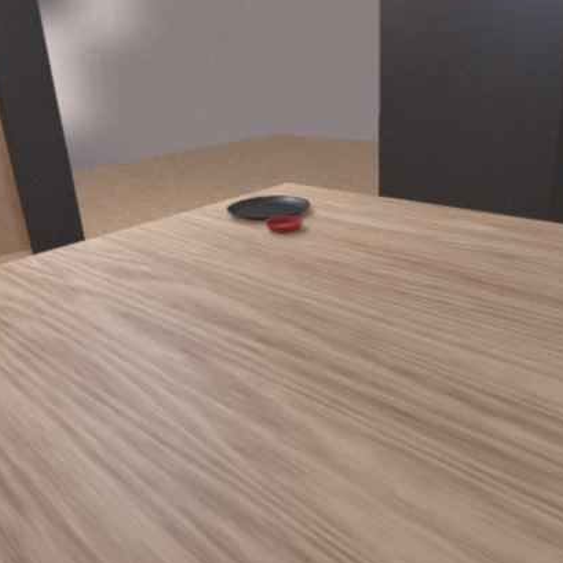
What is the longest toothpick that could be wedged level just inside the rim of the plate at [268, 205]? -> approx. 132 mm
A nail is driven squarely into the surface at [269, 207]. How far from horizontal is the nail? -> approx. 88 degrees
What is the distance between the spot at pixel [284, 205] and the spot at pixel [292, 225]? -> approx. 115 mm
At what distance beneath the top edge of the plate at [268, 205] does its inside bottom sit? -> approx. 8 mm
